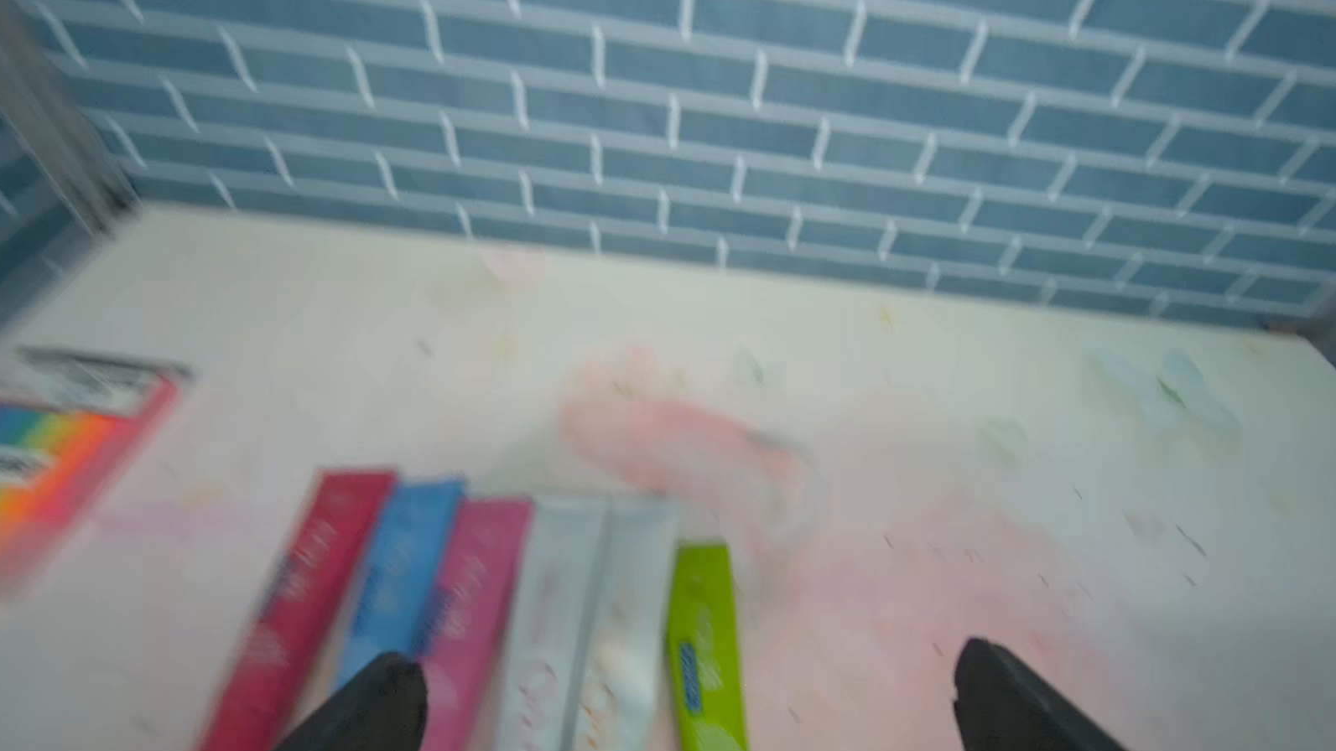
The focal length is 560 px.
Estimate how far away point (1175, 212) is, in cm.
52.5
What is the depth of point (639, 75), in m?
0.447
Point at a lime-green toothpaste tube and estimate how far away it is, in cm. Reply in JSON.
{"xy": [703, 644], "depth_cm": 29.8}
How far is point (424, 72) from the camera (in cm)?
44.6
